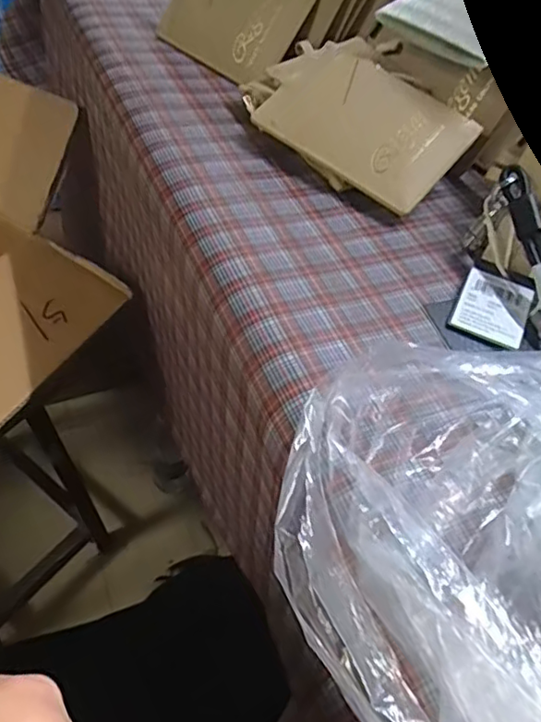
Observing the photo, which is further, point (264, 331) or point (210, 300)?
point (210, 300)

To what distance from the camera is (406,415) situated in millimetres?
231

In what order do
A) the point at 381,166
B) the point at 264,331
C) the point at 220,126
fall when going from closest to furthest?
the point at 264,331 < the point at 381,166 < the point at 220,126

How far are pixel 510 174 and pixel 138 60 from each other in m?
0.269

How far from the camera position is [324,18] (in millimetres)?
383

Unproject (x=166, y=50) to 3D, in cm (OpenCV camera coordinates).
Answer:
(-7.6, -22.8, 42.1)

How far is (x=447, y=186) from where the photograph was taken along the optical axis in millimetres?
350

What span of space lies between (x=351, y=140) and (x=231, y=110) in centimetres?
9.9

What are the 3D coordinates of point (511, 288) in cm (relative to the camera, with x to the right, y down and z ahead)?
(11.5, -3.5, 28.3)

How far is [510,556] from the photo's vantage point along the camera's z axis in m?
0.196

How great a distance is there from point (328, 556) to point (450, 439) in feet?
0.250

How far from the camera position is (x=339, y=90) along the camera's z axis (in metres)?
0.338

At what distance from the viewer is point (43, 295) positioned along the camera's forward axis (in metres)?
0.428

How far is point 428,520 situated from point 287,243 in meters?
0.156

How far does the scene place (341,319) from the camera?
262 mm

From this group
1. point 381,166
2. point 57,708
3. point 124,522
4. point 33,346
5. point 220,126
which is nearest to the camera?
point 57,708

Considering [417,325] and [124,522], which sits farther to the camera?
[124,522]

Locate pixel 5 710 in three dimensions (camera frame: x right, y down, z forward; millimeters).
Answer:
(-85, 112, 185)

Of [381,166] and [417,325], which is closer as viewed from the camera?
[417,325]

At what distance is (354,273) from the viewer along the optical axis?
287 millimetres

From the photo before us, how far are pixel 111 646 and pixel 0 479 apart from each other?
0.449 meters

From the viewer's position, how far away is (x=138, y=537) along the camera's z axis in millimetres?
946

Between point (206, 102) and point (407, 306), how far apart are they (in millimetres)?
211
